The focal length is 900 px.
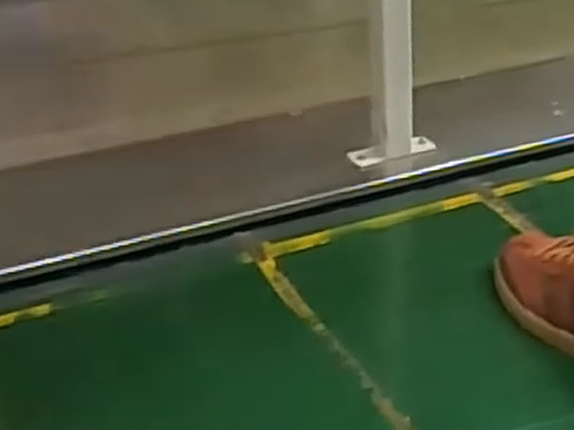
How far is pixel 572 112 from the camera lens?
1.43 metres

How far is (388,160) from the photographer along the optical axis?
3.726 feet

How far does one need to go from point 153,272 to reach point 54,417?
0.27 m

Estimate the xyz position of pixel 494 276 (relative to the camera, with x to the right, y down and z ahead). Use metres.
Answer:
(0.217, 0.064, 0.911)

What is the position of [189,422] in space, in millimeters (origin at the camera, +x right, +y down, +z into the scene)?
(-75, 166, 733)

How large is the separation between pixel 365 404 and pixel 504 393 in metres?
0.13

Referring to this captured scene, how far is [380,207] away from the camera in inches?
42.69

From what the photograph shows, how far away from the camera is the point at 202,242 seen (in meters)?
1.04

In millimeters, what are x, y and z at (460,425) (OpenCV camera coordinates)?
(149, 182, 750)

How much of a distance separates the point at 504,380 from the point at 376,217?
0.32 meters

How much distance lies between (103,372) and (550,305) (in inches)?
15.93

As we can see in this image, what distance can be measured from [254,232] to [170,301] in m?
0.17

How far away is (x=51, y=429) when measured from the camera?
730mm

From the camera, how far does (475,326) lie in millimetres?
871

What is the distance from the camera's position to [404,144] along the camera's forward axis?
3.696 ft

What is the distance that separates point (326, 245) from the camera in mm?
1012

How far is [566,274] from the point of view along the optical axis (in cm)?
80.4

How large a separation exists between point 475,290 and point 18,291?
467 mm
